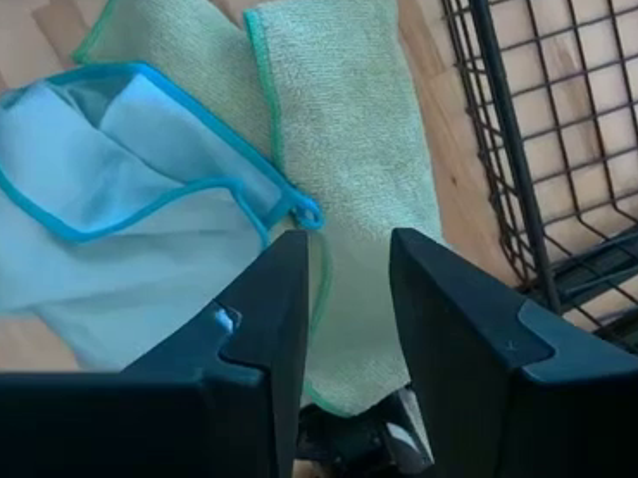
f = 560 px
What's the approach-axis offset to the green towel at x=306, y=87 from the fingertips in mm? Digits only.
167
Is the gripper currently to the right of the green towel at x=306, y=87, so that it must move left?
yes
